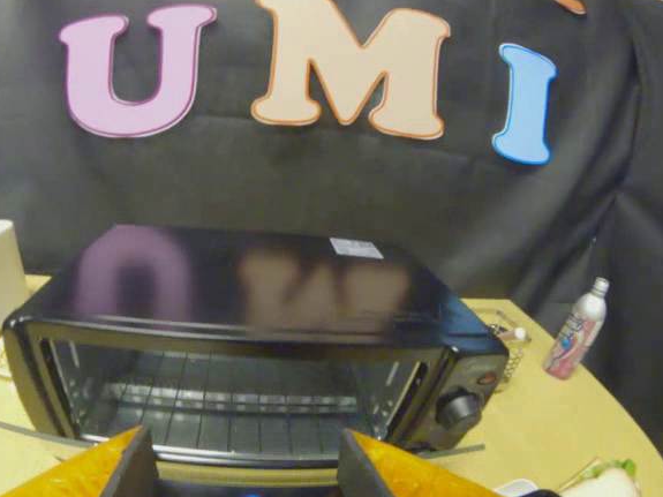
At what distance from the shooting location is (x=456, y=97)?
0.657 m

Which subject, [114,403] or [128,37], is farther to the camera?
[128,37]

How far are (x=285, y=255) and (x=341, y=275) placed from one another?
56 mm

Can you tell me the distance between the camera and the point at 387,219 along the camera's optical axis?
730 millimetres

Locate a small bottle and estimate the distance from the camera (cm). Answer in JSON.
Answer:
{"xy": [577, 328], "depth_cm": 53.9}

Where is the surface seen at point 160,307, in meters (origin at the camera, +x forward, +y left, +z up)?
(0.202, 0.099, -0.038)

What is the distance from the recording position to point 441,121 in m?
0.671

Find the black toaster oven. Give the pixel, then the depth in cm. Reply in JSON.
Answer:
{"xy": [257, 322], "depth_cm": 20.8}

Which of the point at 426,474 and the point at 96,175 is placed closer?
the point at 426,474

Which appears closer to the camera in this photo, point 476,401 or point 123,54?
point 476,401

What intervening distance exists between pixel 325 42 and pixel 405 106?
193 millimetres

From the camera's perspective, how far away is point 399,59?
611 mm

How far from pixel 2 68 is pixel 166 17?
37.1 cm

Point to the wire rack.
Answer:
(221,414)

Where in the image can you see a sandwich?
(609, 495)

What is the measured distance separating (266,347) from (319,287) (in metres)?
0.087

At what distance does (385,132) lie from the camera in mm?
661

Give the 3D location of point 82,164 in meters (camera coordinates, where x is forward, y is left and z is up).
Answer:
(0.581, 0.450, 0.198)

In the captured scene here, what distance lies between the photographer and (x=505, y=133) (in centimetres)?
70.1

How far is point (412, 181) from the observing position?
0.708 m

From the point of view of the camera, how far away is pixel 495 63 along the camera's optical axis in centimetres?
64.1
